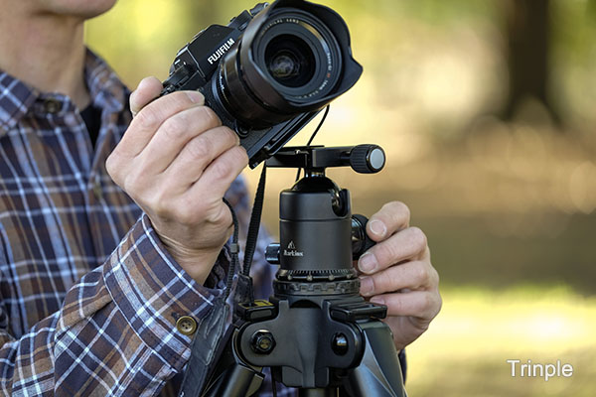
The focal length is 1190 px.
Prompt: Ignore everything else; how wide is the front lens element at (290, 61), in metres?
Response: Somewhere near 0.034 metres.

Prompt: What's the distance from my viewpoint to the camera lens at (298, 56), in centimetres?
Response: It's about 74.1 centimetres away.

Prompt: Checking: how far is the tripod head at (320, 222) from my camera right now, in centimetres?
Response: The camera is 76.2 centimetres from the tripod head at (320, 222).

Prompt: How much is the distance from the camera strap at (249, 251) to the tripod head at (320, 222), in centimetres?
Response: It's about 6.7 centimetres.

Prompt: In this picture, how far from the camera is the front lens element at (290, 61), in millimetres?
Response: 740 millimetres, roughly.

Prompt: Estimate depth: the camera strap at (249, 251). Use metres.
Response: Its depth is about 0.806 metres.

